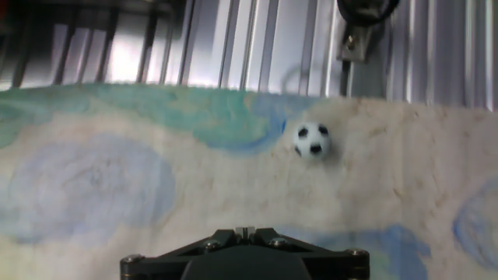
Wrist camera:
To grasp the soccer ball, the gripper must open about 3.2 cm.
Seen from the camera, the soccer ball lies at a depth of 30.1 cm.
